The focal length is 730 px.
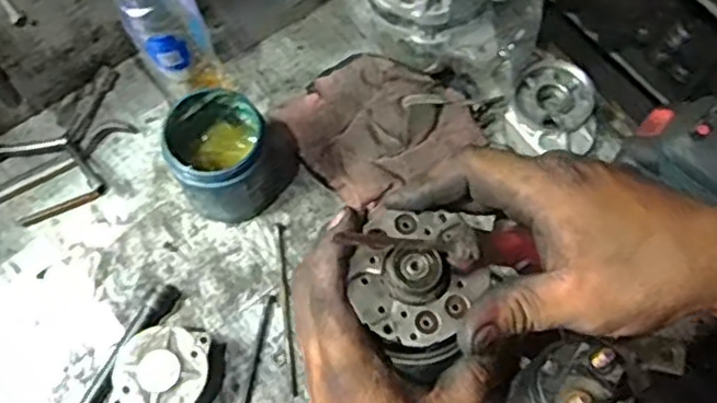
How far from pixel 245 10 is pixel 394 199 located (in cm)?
46.1

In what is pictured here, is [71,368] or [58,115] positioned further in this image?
[58,115]

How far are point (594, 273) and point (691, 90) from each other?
149.6 centimetres

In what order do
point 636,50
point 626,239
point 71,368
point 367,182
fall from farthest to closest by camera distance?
point 636,50 → point 367,182 → point 71,368 → point 626,239

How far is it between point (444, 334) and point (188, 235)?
16.31 inches

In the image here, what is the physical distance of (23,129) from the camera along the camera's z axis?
753 mm

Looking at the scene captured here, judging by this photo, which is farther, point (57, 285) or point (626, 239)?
point (57, 285)

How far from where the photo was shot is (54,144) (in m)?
0.728

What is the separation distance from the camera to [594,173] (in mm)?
333

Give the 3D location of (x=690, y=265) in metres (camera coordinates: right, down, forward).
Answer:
(0.146, 0.028, 0.318)

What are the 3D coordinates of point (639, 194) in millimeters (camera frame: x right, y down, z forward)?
(127, -3, 329)

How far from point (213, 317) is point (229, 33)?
0.305 m

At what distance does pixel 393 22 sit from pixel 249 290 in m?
0.288

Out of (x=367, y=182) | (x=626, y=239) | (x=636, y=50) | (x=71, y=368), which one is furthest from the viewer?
(x=636, y=50)

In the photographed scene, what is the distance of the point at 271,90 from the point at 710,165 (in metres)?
0.427

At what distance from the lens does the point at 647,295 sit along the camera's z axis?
12.59 inches

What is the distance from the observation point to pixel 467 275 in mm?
350

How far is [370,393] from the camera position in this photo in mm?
345

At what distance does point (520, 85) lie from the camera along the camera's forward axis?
2.473 feet

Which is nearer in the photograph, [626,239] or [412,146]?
[626,239]

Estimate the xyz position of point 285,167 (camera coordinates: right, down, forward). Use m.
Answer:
(-0.072, -0.034, 0.725)

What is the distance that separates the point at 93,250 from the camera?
692 millimetres

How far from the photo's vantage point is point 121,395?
59.9 centimetres
